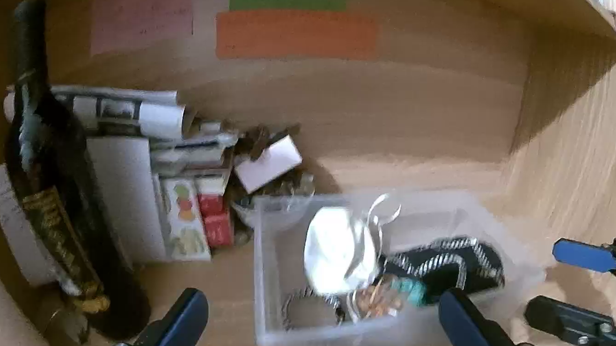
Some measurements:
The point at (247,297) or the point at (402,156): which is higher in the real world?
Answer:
The point at (402,156)
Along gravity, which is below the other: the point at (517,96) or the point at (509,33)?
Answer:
The point at (517,96)
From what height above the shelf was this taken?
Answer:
Around 22.4 cm
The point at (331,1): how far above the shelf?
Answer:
Around 28.3 cm
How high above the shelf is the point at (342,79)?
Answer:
Around 17.7 cm
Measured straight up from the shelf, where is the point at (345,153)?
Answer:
Around 6.9 cm
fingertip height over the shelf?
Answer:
Around 12.2 cm
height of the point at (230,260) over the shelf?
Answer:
Around 0.0 cm
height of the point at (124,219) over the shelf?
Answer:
Around 7.6 cm
